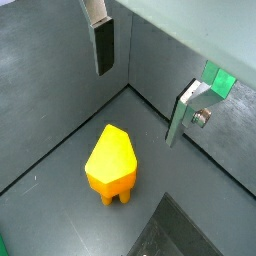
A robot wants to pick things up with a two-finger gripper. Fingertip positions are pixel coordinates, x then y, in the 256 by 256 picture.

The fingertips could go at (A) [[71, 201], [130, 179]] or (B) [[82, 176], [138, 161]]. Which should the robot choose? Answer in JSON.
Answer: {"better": "B", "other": "finger_hits_object"}

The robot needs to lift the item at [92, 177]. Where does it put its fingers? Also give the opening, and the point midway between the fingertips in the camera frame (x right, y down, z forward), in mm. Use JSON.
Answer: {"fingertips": [[81, 175], [142, 167]], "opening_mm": 88, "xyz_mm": [-18, 46, 227]}

